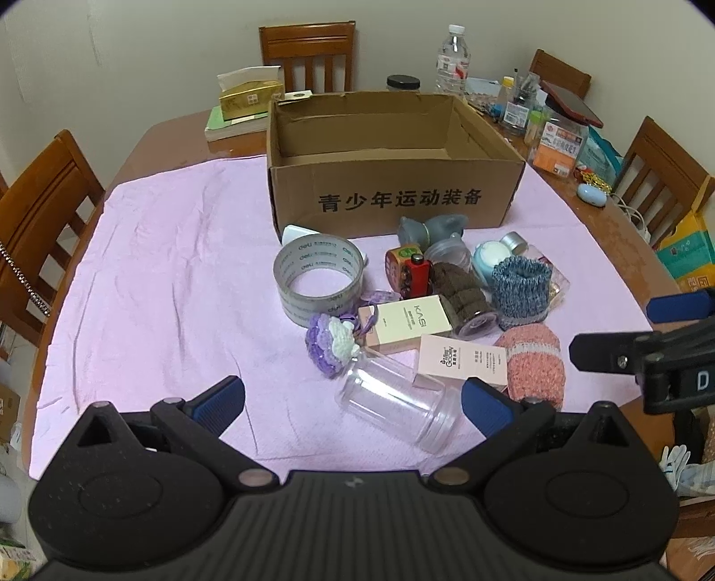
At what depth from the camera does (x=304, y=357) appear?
296 mm

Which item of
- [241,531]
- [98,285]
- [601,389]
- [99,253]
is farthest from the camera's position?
[99,253]

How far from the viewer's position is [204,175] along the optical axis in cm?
47.3

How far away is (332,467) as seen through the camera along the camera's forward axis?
0.239 meters

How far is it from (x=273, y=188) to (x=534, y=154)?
480 millimetres

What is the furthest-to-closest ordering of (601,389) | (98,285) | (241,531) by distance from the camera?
(98,285), (601,389), (241,531)

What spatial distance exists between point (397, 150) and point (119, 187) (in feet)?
1.662

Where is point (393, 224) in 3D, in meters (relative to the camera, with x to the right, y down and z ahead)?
(0.047, -0.090, 0.379)

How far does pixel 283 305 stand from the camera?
1.027 feet

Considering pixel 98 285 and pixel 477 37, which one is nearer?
pixel 98 285

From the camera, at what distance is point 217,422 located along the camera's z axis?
104mm

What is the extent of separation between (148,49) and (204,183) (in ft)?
3.777

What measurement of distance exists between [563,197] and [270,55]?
1205 mm

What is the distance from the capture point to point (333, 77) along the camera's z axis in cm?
116.4

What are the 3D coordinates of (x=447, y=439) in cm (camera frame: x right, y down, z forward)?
(7.7, 11.3, 24.8)

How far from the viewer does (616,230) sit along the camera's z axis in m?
0.435

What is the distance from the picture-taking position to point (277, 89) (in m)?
0.551

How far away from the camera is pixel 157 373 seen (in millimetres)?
276

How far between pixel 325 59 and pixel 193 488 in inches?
57.94

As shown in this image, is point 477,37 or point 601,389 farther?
point 477,37

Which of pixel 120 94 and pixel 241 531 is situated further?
pixel 120 94

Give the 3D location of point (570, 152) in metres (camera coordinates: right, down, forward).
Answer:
(0.384, -0.264, 0.454)

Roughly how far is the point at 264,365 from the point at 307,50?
130.9 cm
